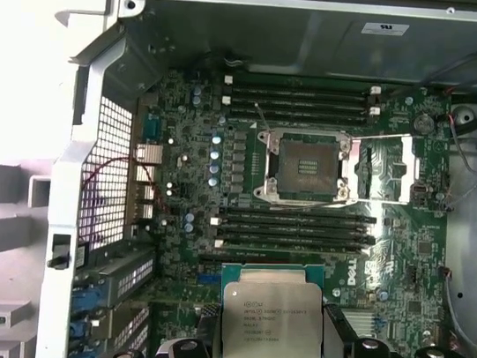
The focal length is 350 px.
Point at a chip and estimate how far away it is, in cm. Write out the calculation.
Location: (309, 165)
Opposite edges: (278, 165), (337, 168)
Apparent span = √((337 − 278)² + (168 − 165)²) = 59 px
Actual span ≈ 5.8 cm
Depth = focal length × actual span / apparent span = 350 × 5.8 / 59 = 34.4 cm
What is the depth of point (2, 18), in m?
0.370
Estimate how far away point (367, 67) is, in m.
0.321
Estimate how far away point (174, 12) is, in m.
0.224
